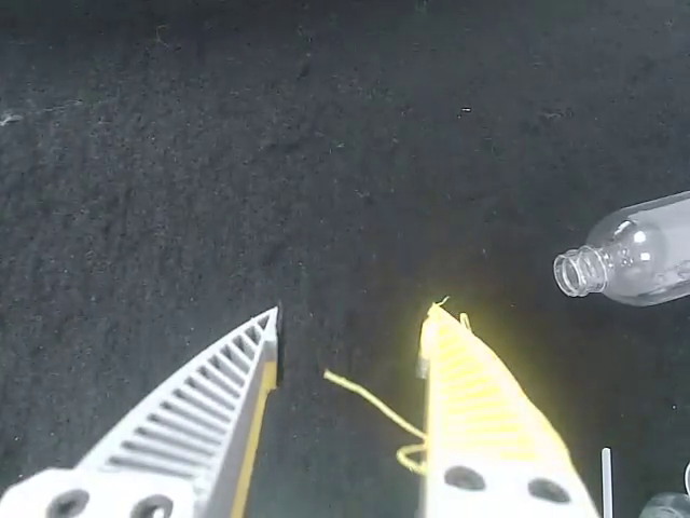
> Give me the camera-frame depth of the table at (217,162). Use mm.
Around 253 mm
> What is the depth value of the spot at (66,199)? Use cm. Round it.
Around 25 cm
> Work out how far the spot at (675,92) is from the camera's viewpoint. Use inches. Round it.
Around 10 in
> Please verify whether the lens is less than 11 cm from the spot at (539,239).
No
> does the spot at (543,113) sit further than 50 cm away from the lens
No
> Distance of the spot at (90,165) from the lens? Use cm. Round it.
Around 25 cm
